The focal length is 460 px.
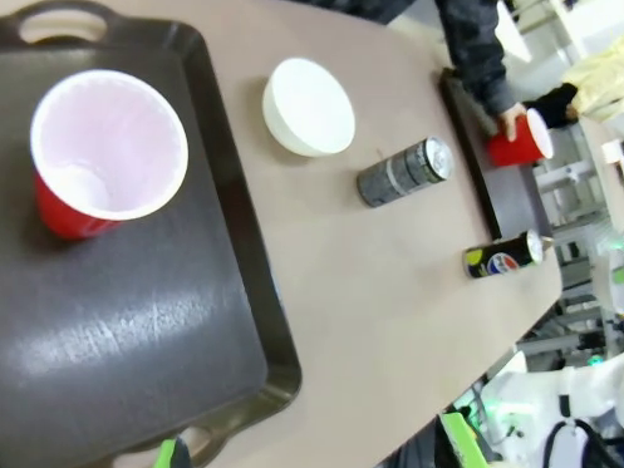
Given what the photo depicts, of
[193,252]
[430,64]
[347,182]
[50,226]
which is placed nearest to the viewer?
[50,226]

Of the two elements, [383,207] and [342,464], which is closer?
[342,464]

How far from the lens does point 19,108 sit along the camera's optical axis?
0.315 metres

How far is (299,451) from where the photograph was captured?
1.419 feet

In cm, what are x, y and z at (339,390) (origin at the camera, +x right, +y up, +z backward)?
(3.2, -17.4, -48.6)

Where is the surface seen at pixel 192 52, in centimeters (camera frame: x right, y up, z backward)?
(-12.1, 19.2, -44.0)

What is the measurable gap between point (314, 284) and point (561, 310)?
2538 millimetres

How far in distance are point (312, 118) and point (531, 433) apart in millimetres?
945

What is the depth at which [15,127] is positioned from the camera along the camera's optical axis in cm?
31.0

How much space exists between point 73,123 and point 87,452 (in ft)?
0.807

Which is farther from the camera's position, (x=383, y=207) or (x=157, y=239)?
(x=383, y=207)

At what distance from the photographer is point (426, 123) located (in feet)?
2.478

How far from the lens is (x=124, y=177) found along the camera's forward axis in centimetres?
32.0

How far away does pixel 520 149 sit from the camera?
792 millimetres

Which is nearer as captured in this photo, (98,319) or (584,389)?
(98,319)

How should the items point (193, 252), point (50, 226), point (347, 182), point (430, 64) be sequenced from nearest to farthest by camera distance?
point (50, 226) < point (193, 252) < point (347, 182) < point (430, 64)

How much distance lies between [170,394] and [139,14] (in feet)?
1.255

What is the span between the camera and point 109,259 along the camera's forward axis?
13.57 inches

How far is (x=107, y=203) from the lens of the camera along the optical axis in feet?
1.095

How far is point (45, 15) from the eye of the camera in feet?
1.128

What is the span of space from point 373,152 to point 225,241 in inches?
10.97

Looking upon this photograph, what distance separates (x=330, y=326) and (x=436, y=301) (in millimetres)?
213

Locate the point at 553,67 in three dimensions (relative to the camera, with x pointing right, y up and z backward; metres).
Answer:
(1.715, 1.199, -2.782)
